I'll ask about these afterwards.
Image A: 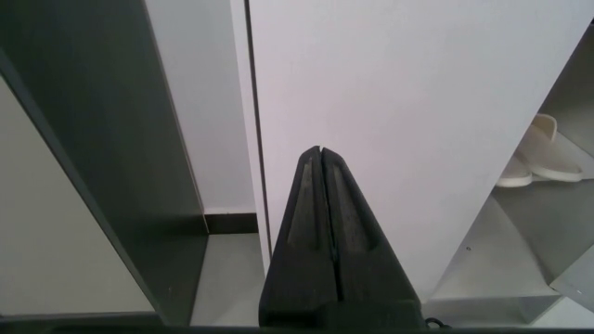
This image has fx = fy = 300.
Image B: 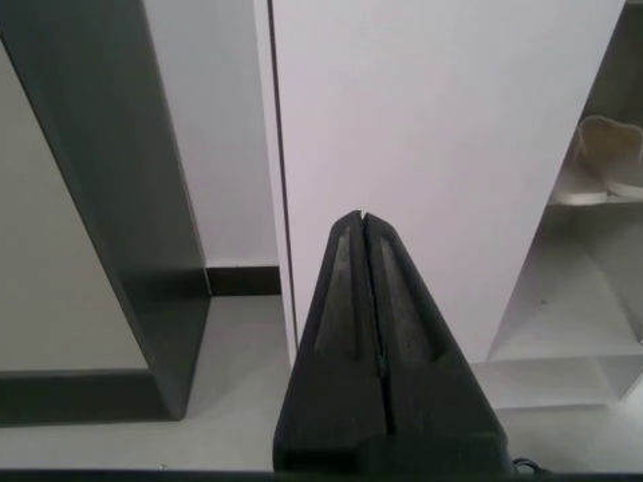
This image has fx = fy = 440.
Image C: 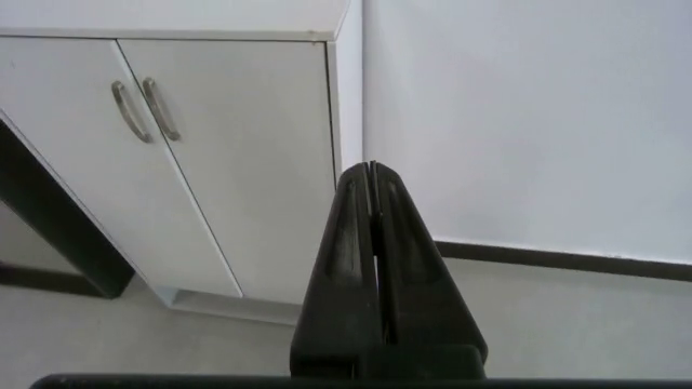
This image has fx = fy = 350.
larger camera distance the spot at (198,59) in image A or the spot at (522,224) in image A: spot at (522,224) in image A
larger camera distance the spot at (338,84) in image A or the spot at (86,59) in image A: spot at (86,59) in image A
